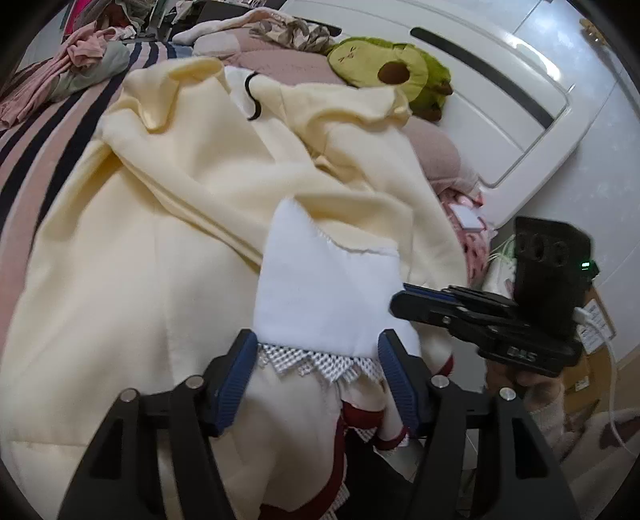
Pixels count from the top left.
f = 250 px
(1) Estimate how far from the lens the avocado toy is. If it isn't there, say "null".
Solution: 44.8 cm.
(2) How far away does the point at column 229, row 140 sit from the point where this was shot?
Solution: 17.0 cm.
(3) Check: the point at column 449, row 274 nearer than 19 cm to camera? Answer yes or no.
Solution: No.
